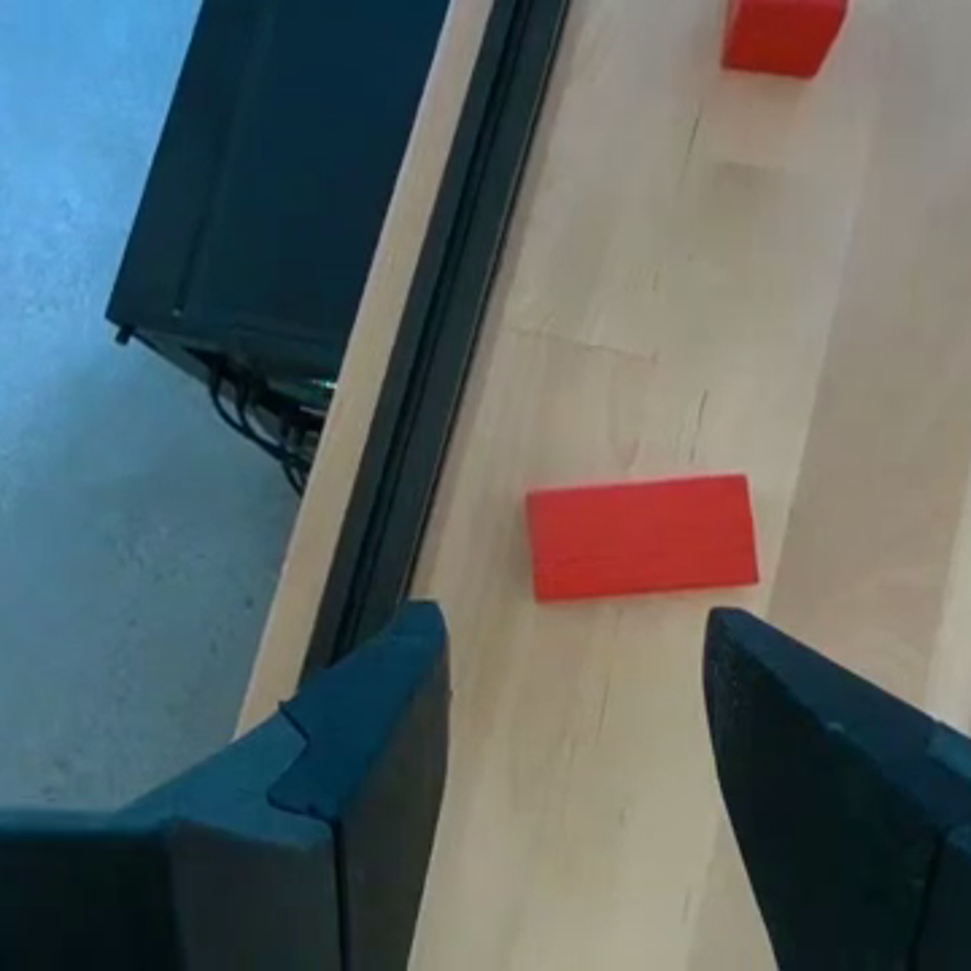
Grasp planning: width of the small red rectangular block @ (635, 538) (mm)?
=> Roughly 29 mm.
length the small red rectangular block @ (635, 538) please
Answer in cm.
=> Around 5.9 cm, longest side.
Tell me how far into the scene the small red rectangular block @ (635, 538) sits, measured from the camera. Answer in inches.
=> Looks like 9.3 in.
